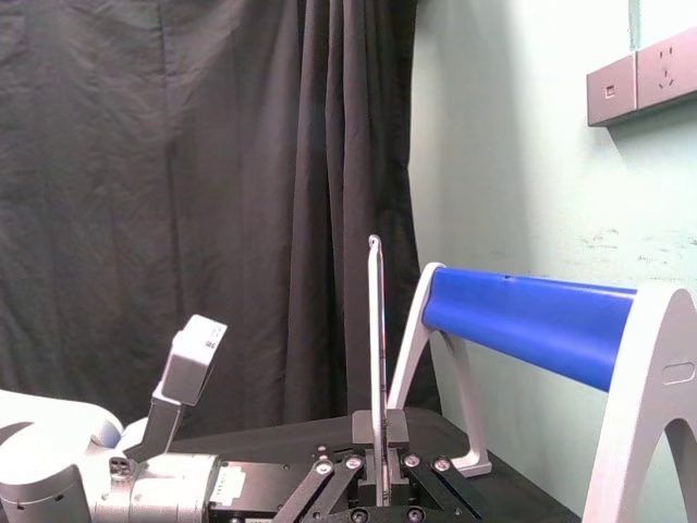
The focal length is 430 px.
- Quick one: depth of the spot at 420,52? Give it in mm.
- 1305 mm
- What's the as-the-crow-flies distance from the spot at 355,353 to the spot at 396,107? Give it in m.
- 0.597 m
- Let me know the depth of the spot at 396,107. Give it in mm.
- 1044 mm
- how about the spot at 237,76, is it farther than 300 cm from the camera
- no
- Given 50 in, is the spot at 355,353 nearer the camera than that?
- yes
